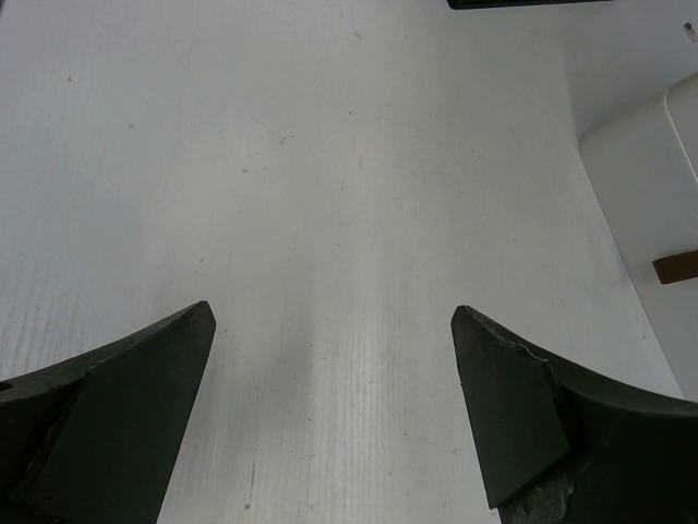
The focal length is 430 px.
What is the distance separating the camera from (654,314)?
0.366 meters

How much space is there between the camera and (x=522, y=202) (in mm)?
343

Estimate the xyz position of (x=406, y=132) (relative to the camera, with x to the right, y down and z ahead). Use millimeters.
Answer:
(42, -99, 311)

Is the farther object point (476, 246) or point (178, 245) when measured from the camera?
point (476, 246)

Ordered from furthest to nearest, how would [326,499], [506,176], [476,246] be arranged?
[506,176], [476,246], [326,499]

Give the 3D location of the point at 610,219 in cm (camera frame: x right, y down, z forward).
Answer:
(23.2, -4.3, 37.6)

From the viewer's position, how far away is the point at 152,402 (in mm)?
107

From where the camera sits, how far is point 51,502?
0.073m

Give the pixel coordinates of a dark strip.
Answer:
[534, 3]

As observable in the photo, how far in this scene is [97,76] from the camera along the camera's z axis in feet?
0.768

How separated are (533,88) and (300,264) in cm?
28.0

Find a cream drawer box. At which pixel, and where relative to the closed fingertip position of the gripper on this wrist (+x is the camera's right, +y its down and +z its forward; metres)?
[654, 186], offset (0.251, -0.082, 0.189)

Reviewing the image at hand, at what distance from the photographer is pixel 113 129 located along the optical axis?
0.231 m

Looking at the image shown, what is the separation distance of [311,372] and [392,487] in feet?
0.272

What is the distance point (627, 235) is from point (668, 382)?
0.131 meters

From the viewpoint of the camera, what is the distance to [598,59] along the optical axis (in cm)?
43.1

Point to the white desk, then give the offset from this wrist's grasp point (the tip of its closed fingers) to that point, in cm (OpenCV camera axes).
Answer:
(327,164), offset (-0.8, -8.5, 13.0)

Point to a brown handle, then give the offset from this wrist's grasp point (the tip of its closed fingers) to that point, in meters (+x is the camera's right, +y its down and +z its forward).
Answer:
(676, 265), offset (0.267, -0.019, 0.186)

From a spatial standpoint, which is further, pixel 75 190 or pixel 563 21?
pixel 563 21

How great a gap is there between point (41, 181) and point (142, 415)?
0.563 ft

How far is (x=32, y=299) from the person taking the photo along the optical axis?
7.86 inches
